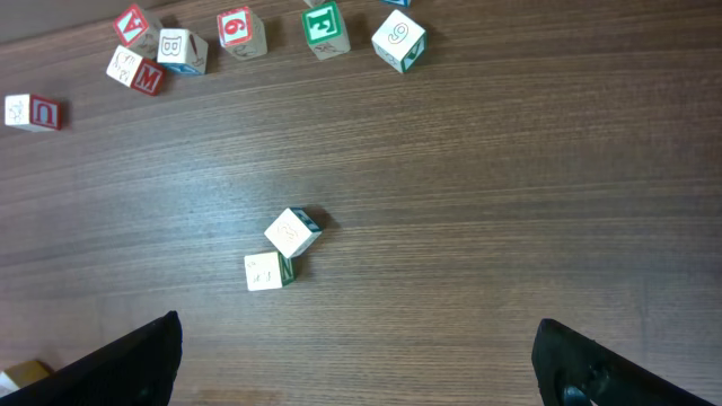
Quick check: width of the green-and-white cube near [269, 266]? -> 4 centimetres
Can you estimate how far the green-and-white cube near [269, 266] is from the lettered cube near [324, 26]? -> 20 centimetres
